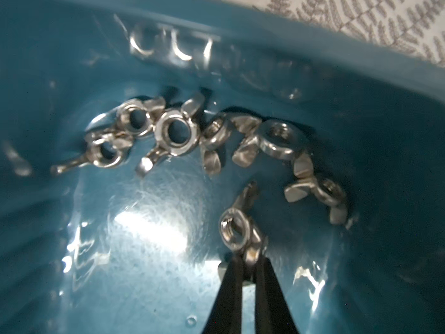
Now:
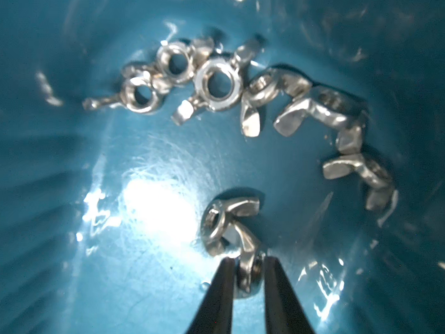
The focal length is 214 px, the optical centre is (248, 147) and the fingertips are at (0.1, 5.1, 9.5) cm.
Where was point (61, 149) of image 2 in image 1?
[35, 214]
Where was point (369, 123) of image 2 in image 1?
[318, 148]
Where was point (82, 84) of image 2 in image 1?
[48, 151]
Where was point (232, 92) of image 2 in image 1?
[190, 137]
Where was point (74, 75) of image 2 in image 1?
[39, 145]
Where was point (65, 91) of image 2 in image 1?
[32, 161]
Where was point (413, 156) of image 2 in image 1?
[360, 172]
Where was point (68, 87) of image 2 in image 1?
[34, 157]
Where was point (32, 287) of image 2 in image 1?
out of view
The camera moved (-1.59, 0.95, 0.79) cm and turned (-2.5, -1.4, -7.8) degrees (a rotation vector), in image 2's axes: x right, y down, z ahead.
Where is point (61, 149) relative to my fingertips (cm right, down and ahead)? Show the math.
Same point in image 1: (35, 214)
Lens distortion: small, but non-square pixels can throw off triangulation
Estimated depth ≈ 8.7 cm
Right of the camera = (x - centre x) * depth / focal length = (61 - 248) * 8.7 / 214 = -7.6 cm
Down from the camera = (y - centre y) * depth / focal length = (149 - 147) * 8.7 / 214 = 0.1 cm
Offset = (right, down, depth) - fingertips = (-7.6, 0.1, 8.7) - (0.1, 5.1, 9.5) = (-7.7, -5.0, -0.8) cm
Between the fingers? no
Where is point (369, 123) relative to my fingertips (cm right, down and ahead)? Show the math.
Same point in image 1: (318, 148)
Lens distortion: small
Without the rotation = (318, 148) rotated by (2.5, 1.4, 7.8) degrees = (324, 149)
Shift in x = 324 - 369 = -45 px
Pixels from centre = 324 - 248 = 76 px
Depth = (focal length * move right - pixels from centre * move ahead) / shift = (214 * (-1.59) - 76 * 0.79) / (-45) = (-340.26 - 60.04) / (-45) = -400.3 / (-45) = 8.9 cm
Right of the camera = (x - centre x) * depth / focal length = (369 - 248) * 8.9 / 214 = 5.0 cm
Down from the camera = (y - centre y) * depth / focal length = (123 - 147) * 8.9 / 214 = -1.0 cm
Offset = (right, down, depth) - fingertips = (5.0, -1.0, 8.9) - (0.1, 5.1, 9.5) = (4.9, -6.1, -0.6) cm
Between the fingers? no
